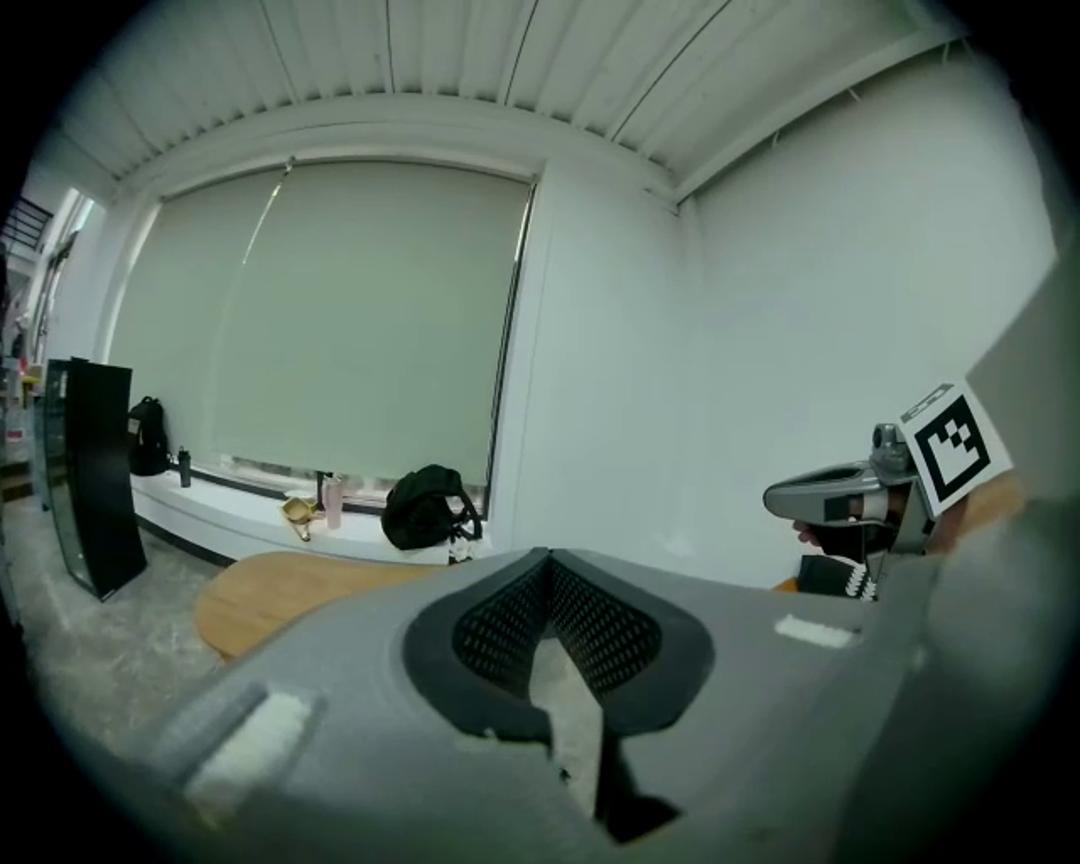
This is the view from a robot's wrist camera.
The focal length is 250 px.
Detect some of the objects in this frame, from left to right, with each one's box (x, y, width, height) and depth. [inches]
- pink water bottle: [324, 474, 19, 56]; 38.5 in
- black backpack: [381, 464, 102, 86]; 38.9 in

